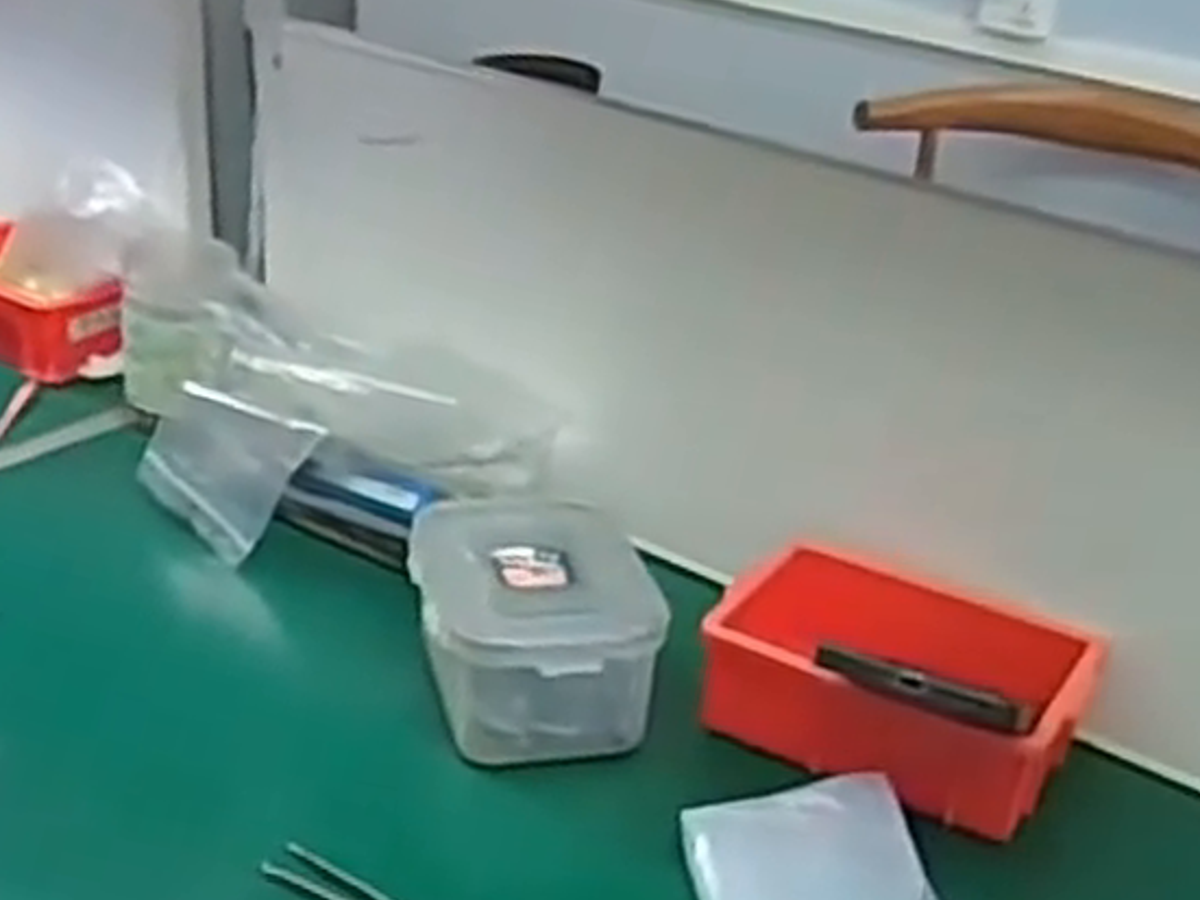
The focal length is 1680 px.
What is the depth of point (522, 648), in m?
0.70
